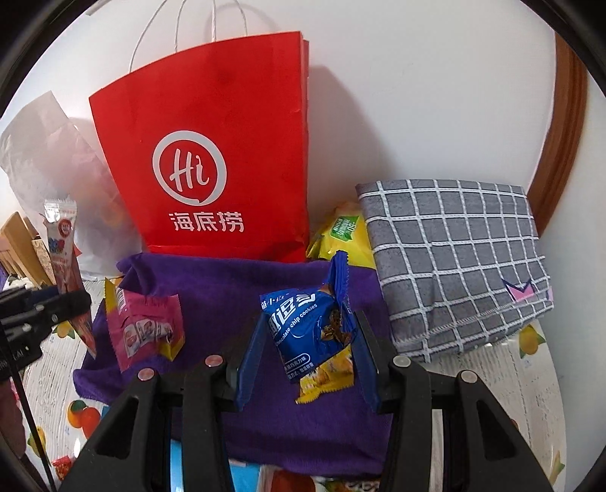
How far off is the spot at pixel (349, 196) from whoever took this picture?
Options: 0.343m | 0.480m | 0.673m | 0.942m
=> 0.343m
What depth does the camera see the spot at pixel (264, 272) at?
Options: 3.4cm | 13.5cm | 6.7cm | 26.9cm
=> 26.9cm
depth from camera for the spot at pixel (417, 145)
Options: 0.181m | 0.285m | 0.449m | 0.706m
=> 0.285m
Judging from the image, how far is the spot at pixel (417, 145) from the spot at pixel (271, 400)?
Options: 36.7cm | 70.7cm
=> 36.7cm
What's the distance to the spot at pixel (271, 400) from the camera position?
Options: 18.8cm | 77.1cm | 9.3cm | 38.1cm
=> 18.8cm
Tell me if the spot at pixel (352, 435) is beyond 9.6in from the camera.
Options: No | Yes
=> No
